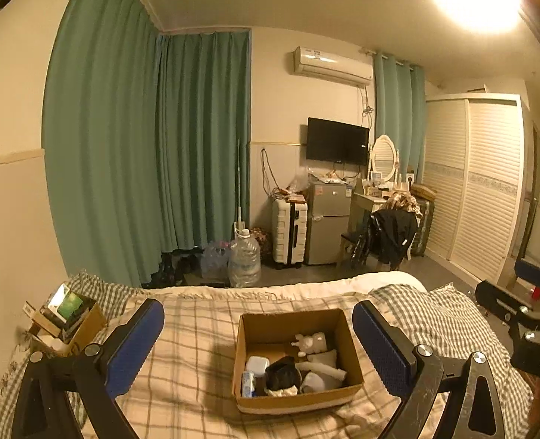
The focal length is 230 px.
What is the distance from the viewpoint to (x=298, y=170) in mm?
2335

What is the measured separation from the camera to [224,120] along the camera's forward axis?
213.0 cm

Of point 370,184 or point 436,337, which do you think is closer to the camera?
point 436,337

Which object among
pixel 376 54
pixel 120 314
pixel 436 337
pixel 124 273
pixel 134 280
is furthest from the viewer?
pixel 376 54

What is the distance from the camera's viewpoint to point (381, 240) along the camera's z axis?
1429 mm

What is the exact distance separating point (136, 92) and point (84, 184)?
970 millimetres

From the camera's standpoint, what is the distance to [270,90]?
209.4 centimetres

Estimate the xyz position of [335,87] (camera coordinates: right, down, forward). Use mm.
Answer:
(736, -1457, 2169)

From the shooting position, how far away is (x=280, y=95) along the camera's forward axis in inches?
83.54

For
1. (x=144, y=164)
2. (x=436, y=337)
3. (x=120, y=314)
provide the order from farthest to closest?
1. (x=144, y=164)
2. (x=120, y=314)
3. (x=436, y=337)

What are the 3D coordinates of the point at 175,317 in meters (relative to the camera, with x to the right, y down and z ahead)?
(-0.224, 0.232, 0.478)

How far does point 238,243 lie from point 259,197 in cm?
73.6

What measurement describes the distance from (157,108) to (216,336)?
2.209m

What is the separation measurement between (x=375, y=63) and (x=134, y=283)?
10.988 feet

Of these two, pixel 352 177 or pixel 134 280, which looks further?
pixel 352 177

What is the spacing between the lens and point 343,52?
204.5 centimetres

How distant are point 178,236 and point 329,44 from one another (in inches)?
109.36

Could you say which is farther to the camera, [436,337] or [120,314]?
[120,314]

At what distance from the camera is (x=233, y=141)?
7.253 feet

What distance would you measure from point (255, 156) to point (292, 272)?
118.9cm

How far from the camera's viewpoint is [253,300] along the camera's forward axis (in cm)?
63.2

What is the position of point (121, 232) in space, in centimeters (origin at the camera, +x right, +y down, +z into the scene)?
(-97.9, 6.9, 128.6)

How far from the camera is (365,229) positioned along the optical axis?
150.5 centimetres
